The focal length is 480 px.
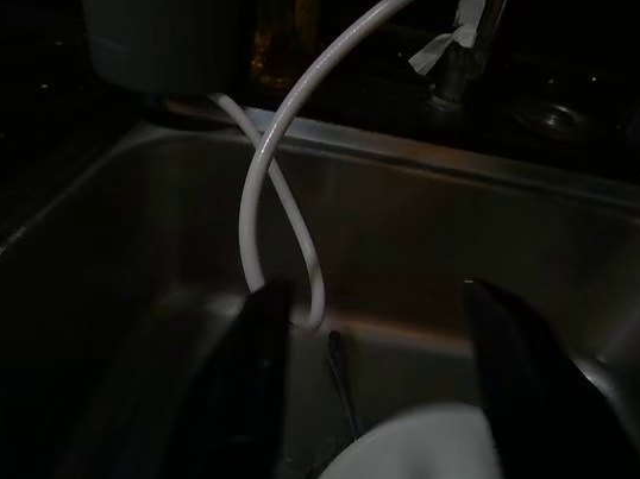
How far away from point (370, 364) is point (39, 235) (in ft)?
0.943

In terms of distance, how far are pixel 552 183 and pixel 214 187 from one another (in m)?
0.279

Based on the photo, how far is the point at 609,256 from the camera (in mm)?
393

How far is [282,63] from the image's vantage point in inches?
15.53

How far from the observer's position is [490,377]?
0.285 feet

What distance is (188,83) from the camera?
1.165 feet

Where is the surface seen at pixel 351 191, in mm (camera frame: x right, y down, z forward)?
(26, -39, 391)

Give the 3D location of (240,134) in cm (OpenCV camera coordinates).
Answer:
(-6.3, -8.5, 38.6)

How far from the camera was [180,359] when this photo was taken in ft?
1.355

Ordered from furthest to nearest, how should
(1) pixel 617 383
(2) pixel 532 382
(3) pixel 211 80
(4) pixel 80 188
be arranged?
(1) pixel 617 383 > (3) pixel 211 80 > (4) pixel 80 188 > (2) pixel 532 382

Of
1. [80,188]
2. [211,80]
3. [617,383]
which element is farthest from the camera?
[617,383]

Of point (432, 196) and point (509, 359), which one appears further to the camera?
point (432, 196)

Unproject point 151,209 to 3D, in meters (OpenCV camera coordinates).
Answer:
(-0.128, -0.023, 0.372)

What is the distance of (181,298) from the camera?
438 mm

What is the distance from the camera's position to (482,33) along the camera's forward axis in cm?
34.7

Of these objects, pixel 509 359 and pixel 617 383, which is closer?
pixel 509 359

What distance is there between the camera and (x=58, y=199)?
290 mm

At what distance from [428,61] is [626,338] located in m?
0.298

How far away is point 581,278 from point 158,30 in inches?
15.35

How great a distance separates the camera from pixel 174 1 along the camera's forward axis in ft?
1.029

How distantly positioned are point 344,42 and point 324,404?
0.947 ft

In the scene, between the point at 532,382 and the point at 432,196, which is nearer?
the point at 532,382

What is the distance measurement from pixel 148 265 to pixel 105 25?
0.182 metres
